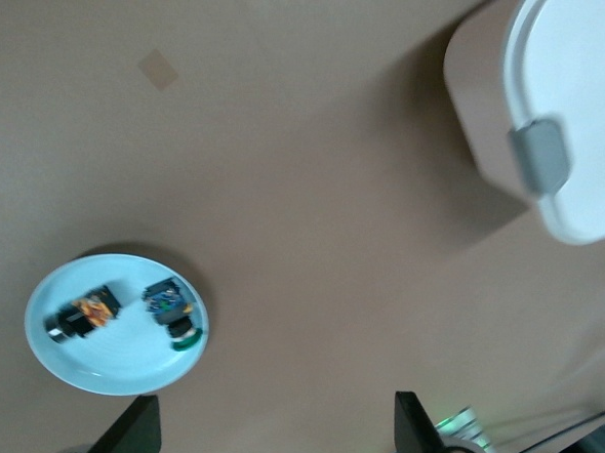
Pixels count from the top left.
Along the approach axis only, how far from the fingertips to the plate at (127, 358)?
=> 12.0 in
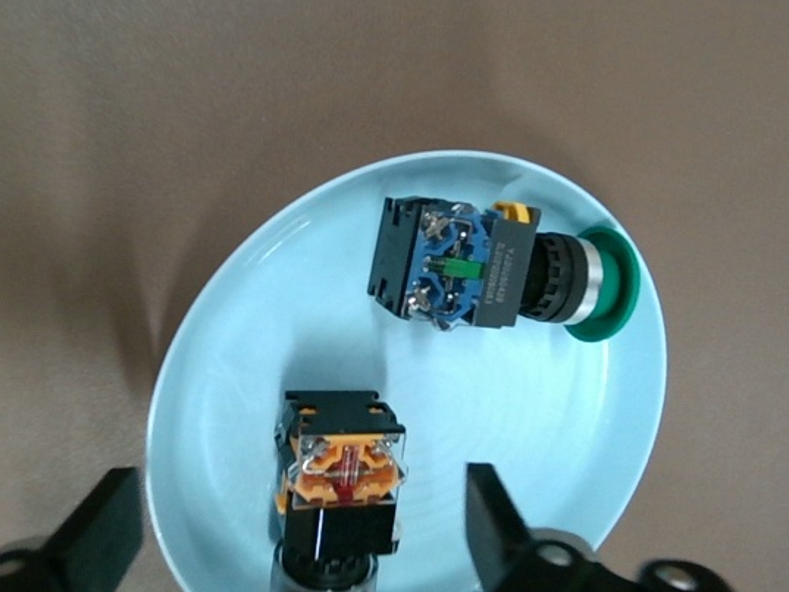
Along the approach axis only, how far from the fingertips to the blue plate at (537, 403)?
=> 2.1 in
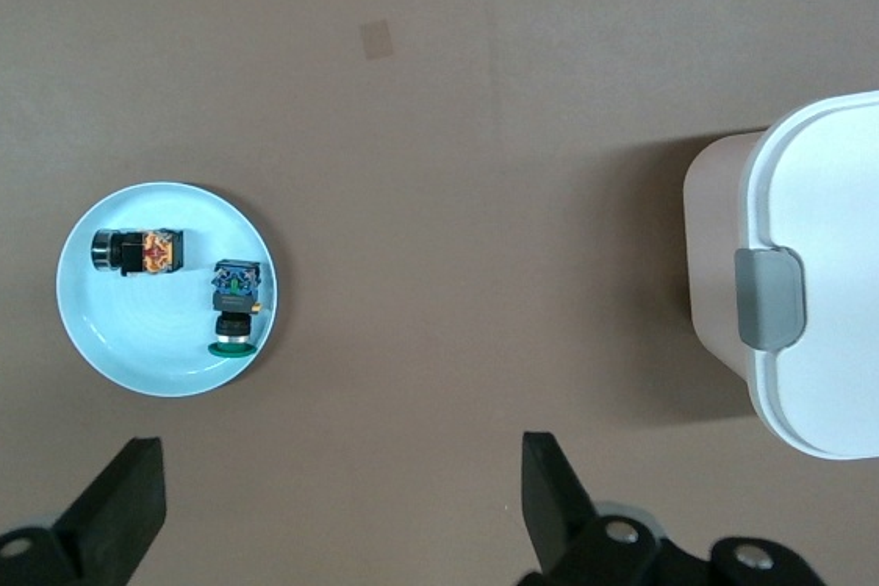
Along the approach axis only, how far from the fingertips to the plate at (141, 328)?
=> 14.2 in
